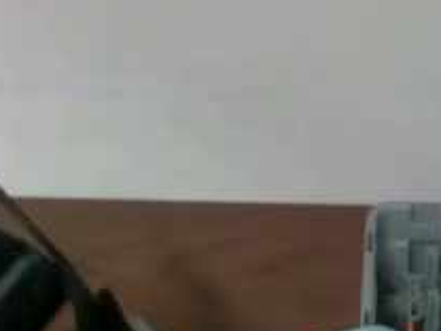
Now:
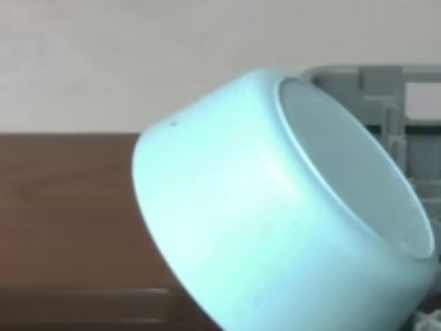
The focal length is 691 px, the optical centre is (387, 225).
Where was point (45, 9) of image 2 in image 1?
[173, 123]
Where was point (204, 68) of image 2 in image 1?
[292, 163]
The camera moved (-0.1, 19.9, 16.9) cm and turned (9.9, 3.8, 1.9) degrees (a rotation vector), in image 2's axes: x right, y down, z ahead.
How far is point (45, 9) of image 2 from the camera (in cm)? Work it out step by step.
In image 1: (173, 123)
Lens distortion: small
Without the rotation = (173, 123) rotated by (-9.9, -3.8, -1.9) degrees = (123, 250)
Disparity in y = 250 - 9 = 241 px
Pixels from centre = 250 - 225 = 25 px
Depth = (focal length * move down - pixels from centre * move ahead) / disparity = (691 * 19.9 - 25 * 16.9) / 241 = (13750.9 - 422.5) / 241 = 13328.4 / 241 = 55.3 cm
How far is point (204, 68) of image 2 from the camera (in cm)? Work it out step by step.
In image 1: (292, 163)
Lens distortion: small
Without the rotation = (292, 163) rotated by (-9.9, -3.8, -1.9) degrees = (245, 287)
Disparity in y = 287 - 68 = 219 px
Pixels from centre = 287 - 225 = 62 px
Depth = (focal length * move down - pixels from centre * move ahead) / disparity = (691 * 19.9 - 62 * 16.9) / 219 = (13750.9 - 1047.8) / 219 = 12703.1 / 219 = 58.0 cm
